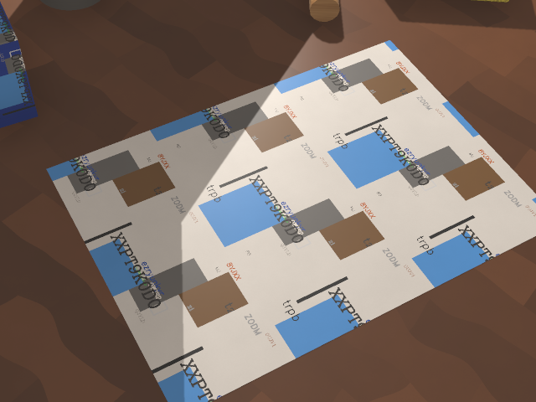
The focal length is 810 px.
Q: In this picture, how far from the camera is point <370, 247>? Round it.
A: ~54 cm
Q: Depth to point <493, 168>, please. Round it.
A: ~59 cm
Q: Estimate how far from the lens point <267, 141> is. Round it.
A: ~60 cm
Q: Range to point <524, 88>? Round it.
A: ~64 cm
